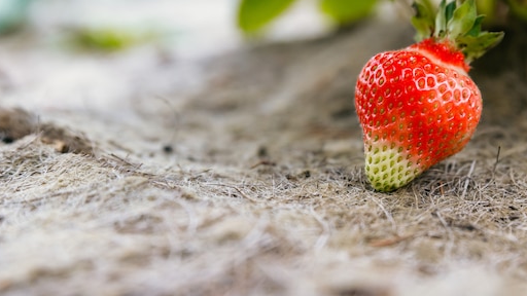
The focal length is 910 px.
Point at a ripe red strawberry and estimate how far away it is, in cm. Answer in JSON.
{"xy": [421, 99], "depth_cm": 20.6}
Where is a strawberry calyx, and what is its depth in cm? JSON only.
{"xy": [455, 30], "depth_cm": 21.8}
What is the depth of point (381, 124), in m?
0.209
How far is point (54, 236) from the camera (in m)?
0.183
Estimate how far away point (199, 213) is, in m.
0.191
